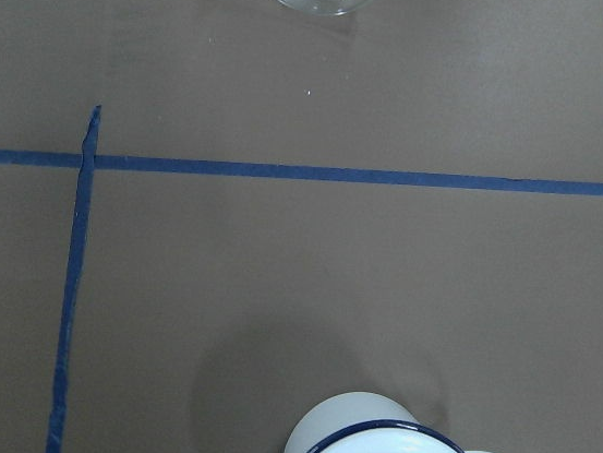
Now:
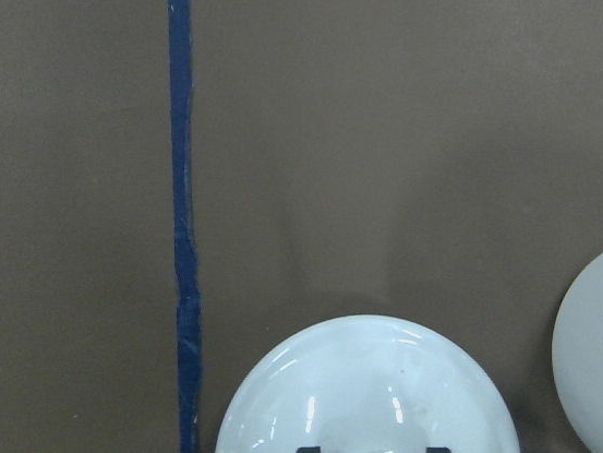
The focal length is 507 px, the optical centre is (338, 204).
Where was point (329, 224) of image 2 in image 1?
[156, 369]
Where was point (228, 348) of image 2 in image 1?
[79, 443]
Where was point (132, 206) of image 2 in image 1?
[31, 345]
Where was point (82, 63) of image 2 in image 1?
[11, 245]
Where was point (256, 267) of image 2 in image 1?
[105, 393]
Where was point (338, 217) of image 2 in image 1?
[162, 366]
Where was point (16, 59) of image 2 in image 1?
out of view
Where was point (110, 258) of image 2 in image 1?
[12, 377]
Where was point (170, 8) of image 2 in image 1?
[75, 214]
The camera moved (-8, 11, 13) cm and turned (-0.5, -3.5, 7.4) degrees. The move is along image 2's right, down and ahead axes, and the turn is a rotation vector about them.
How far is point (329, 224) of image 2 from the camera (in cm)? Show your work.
Same point in image 1: (156, 369)
Lens distortion: small
Without the rotation = (156, 369) rotated by (0.5, 3.5, -7.4) degrees = (212, 381)
Disparity in y = 381 - 224 = 157 px
Pixels from centre = 381 - 204 = 177 px
Depth = (focal length * move down - pixels from centre * move ahead) / disparity = (507 * 11 - 177 * 13) / 157 = (5577 - 2301) / 157 = 3276 / 157 = 20.9 cm
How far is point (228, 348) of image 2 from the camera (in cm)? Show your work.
Same point in image 1: (79, 443)
Lens distortion: small
Without the rotation = (79, 443) rotated by (0.5, 3.5, -7.4) degrees = (149, 460)
Disparity in y = 460 - 348 = 112 px
Pixels from centre = 460 - 204 = 256 px
Depth = (focal length * move down - pixels from centre * move ahead) / disparity = (507 * 11 - 256 * 13) / 112 = (5577 - 3328) / 112 = 2249 / 112 = 20.1 cm
